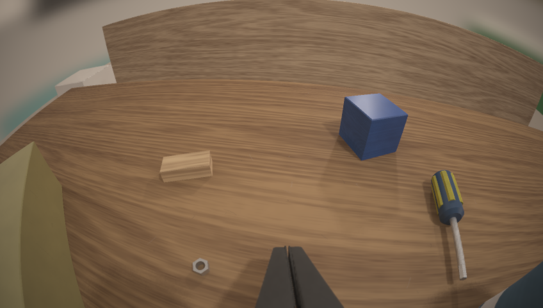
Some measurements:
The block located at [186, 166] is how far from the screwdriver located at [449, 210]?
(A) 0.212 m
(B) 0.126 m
A
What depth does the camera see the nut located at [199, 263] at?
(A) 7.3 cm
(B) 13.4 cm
B
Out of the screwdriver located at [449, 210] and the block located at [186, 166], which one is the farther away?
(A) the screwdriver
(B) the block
B
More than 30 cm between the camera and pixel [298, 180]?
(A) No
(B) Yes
A
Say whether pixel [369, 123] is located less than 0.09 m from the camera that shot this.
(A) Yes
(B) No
B
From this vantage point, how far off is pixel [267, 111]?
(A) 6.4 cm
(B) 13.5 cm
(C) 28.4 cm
C
